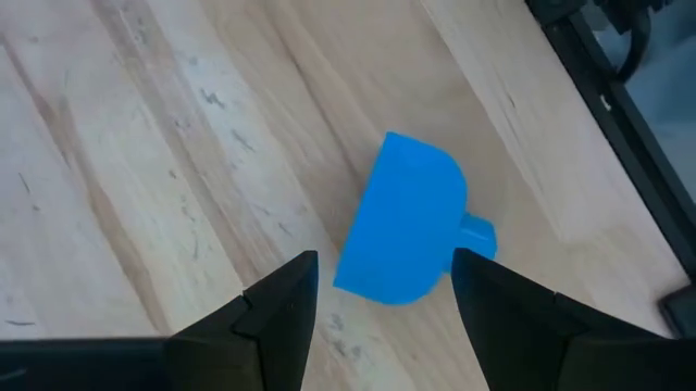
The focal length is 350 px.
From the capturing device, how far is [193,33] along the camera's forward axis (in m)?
0.17

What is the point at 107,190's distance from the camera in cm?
16.4

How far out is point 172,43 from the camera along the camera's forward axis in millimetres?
167

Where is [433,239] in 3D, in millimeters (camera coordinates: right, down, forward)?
(29, 14, 126)

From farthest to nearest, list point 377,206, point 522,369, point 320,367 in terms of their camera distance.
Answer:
1. point 320,367
2. point 377,206
3. point 522,369

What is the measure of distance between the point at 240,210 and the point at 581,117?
16.5cm

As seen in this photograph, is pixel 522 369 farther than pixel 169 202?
No

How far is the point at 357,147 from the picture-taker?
6.45 inches

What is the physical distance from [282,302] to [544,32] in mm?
174

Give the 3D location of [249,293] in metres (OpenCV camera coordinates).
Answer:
(-0.022, 0.020, 0.075)

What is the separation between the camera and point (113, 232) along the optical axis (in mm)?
163

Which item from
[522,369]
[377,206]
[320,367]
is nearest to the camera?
[522,369]

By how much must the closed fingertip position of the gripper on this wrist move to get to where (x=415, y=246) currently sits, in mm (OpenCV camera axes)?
(13, -2, 16)

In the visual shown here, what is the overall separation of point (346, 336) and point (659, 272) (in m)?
0.15

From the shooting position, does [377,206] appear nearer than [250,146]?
Yes

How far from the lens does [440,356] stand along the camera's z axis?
6.21 inches

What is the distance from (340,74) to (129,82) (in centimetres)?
10.1

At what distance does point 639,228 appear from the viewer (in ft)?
0.53

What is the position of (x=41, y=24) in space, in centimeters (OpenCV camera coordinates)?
(-14.9, -8.4, 16.8)

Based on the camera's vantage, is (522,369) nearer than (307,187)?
Yes

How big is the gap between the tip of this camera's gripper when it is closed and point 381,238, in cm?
1.7

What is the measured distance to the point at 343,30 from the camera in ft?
0.55

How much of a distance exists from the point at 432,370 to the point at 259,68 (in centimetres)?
16.0

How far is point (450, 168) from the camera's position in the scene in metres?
0.13

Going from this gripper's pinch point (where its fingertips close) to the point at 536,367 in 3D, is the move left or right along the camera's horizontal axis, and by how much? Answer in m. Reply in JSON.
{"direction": "right", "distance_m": 0.024}

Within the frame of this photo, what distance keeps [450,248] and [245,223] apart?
0.303 feet

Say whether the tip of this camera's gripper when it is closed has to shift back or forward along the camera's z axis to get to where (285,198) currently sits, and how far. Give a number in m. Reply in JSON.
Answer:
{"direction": "forward", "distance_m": 0.054}
